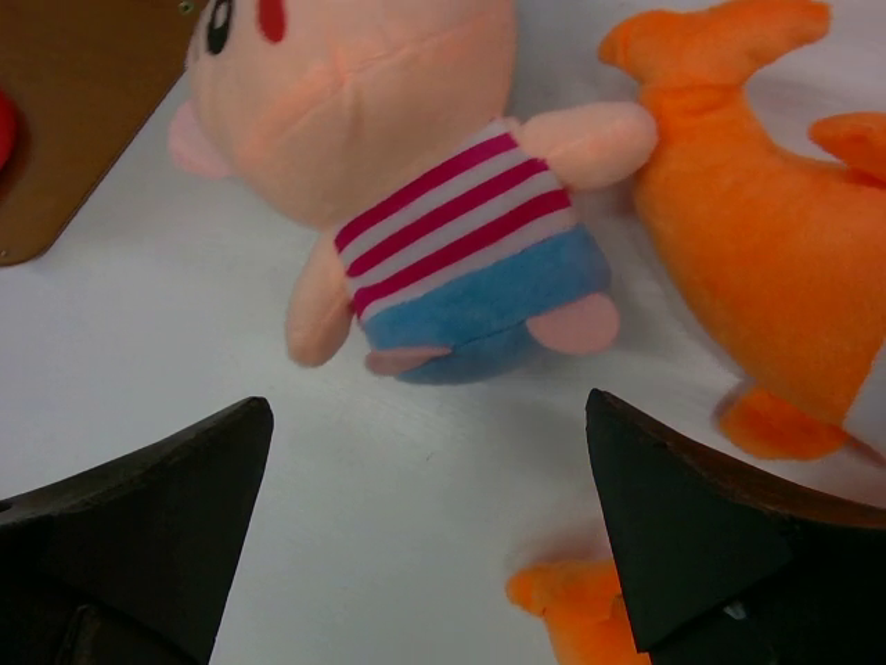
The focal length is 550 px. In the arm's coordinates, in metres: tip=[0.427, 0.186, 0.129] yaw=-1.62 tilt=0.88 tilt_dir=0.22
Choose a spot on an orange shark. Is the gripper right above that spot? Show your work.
Orange shark: at (770, 234)
Spot straight below the gripper: (469, 387)
Offset right in the image ≈ 0.093 m
Offset up in the image ≈ 0.048 m
Image right, in the arm's axes = (cos(yaw), sin(yaw)) = (cos(-1.62), sin(-1.62)) = (-0.049, -0.999)
Image up, in the arm's axes = (-sin(yaw), cos(yaw)) = (0.999, -0.049)
Move = offset right × image right + offset up × image up = 0.093 × (-0.049, -0.999) + 0.048 × (0.999, -0.049) = (0.043, -0.095) m
Target = tip + move = (0.427, 0.186) + (0.043, -0.095) = (0.470, 0.091) m
Distance to move = √(0.043² + (-0.095)²) = 0.104 m
Lined up (within 0.02 m)? 0.104 ≥ 0.02, so no
